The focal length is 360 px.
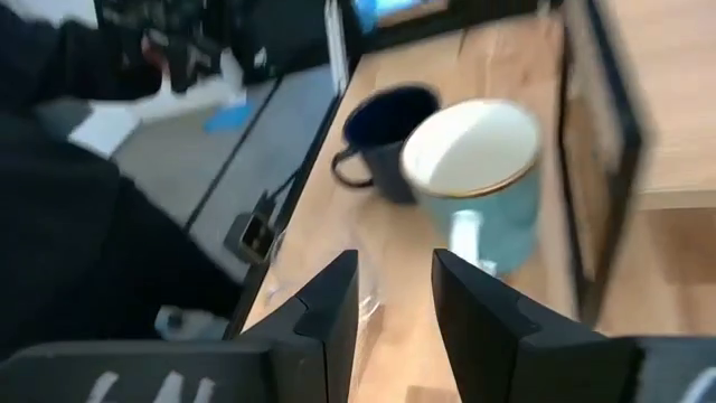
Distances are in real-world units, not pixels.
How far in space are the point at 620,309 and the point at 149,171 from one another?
3118 mm

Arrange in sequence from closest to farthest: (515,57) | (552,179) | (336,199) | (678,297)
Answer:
(678,297) < (552,179) < (336,199) < (515,57)

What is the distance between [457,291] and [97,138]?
153.68 inches

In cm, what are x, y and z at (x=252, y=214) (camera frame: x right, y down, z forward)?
(-12.3, 1.3, 39.8)

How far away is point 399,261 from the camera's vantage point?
0.35 m

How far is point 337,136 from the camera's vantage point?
0.53 m

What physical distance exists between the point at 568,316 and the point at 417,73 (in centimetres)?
41.7

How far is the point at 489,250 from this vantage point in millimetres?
271

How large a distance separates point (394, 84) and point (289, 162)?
1.60m

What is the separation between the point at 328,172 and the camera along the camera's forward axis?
485 millimetres

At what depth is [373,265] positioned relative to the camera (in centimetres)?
35.9

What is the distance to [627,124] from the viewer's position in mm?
134

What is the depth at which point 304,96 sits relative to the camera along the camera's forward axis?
2.59m

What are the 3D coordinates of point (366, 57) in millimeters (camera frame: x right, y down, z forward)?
(3, -266, 665)

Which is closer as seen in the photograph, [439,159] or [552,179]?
[439,159]

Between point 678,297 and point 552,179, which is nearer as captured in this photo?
point 678,297

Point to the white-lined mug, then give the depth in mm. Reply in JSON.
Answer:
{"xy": [481, 179], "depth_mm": 225}

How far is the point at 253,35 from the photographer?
73.2 centimetres

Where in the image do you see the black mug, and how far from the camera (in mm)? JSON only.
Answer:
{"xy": [382, 133], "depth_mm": 401}
